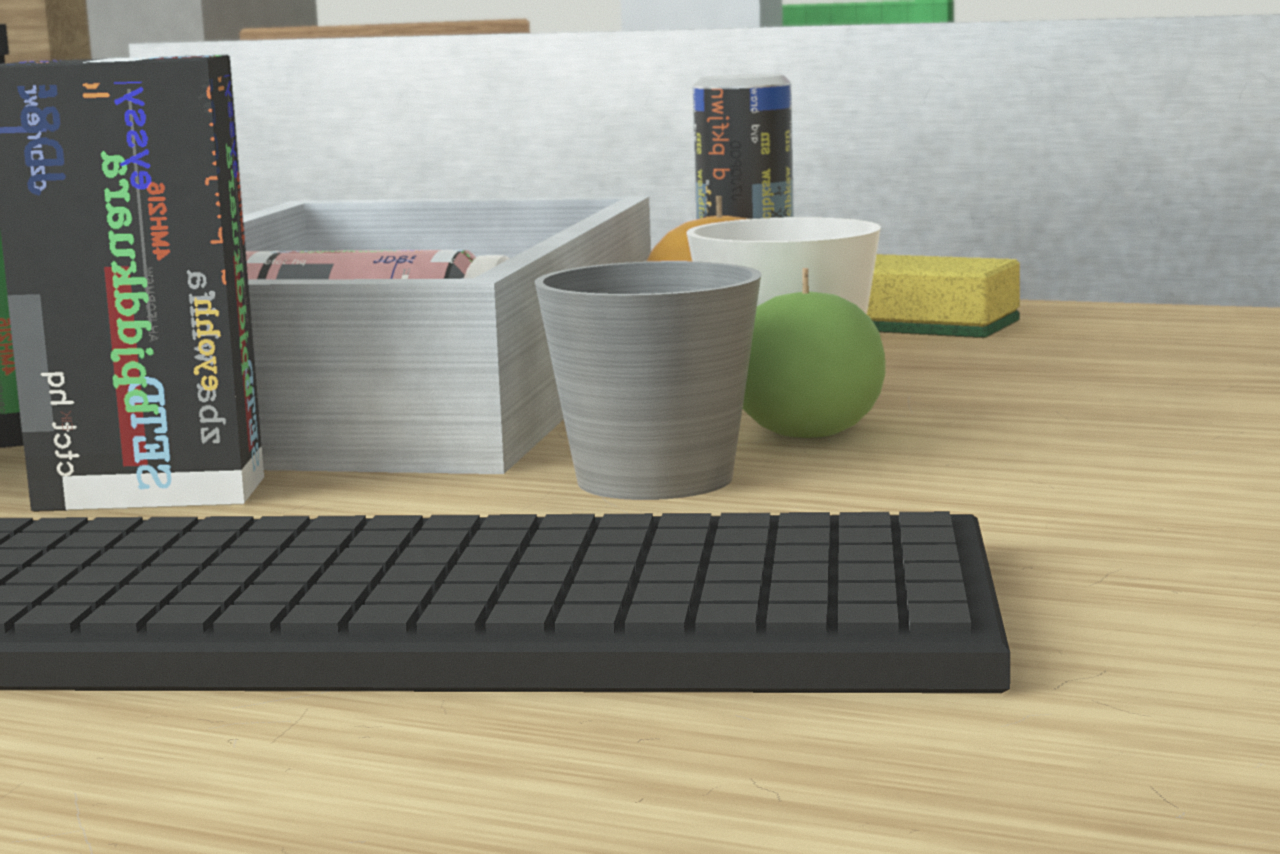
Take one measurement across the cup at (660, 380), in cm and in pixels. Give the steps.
True size ≈ 6.9 cm
Opposite edges: (556, 380), (745, 380)
Size in the image = 745 − 556 = 189 px
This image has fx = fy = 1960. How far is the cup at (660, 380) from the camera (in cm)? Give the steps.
Depth = focal length × true size / size in the image = 1960 × 6.9 / 189 = 71.6 cm
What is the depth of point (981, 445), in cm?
78.2
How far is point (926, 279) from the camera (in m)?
1.017
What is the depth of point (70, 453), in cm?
72.6
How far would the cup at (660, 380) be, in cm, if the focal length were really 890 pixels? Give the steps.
Depth = focal length × true size / size in the image = 890 × 6.9 / 189 = 32.5 cm
